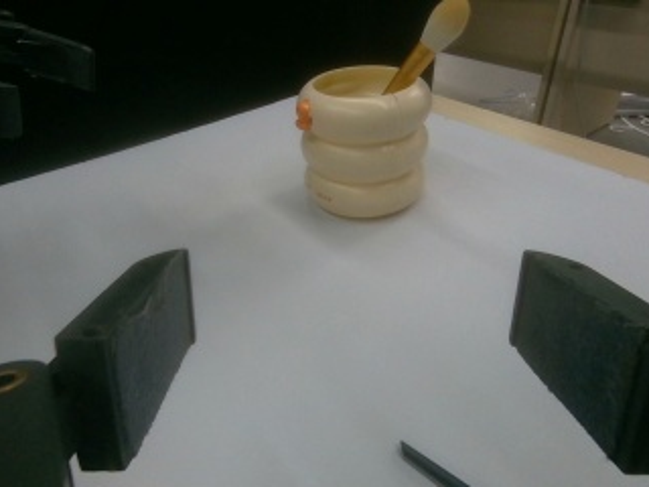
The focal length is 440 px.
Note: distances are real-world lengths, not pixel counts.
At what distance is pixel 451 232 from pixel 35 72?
0.961 ft

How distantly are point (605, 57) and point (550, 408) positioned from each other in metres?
1.606

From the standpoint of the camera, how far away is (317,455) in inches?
8.19

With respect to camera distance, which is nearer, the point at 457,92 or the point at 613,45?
the point at 613,45

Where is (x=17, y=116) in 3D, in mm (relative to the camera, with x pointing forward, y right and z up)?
(182, -130, 54)

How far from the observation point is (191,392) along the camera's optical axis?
0.239 m

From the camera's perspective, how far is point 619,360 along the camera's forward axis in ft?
0.223

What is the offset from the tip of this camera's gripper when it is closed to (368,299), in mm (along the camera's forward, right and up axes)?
(177, 23, -30)

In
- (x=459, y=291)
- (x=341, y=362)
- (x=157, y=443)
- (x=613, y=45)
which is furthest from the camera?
(x=613, y=45)

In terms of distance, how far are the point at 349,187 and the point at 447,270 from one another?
0.096 m

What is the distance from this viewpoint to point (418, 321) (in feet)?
0.890

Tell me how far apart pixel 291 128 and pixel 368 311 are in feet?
0.989

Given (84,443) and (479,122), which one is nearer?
(84,443)

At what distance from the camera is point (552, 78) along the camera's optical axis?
61.60 inches

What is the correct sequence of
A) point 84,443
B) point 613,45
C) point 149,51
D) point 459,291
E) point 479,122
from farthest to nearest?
1. point 613,45
2. point 149,51
3. point 479,122
4. point 459,291
5. point 84,443

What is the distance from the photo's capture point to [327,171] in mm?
341

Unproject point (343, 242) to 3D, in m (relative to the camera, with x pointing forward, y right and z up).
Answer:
(0.338, 0.014, 0.001)

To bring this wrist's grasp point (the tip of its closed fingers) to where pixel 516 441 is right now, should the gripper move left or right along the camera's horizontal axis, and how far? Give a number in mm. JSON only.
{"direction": "right", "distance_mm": 84}

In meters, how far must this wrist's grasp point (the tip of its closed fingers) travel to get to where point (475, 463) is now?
0.143

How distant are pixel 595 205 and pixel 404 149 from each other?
0.166 meters

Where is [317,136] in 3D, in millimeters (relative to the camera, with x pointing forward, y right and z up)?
(330, -5, 80)

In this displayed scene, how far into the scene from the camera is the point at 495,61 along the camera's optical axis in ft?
5.566

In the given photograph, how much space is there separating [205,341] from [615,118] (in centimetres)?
234.9

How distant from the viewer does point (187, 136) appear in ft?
1.683

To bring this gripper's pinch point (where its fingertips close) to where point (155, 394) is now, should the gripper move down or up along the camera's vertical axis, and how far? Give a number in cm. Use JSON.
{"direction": "down", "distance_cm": 2.0}

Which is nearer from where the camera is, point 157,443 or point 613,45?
point 157,443

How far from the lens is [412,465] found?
202 mm
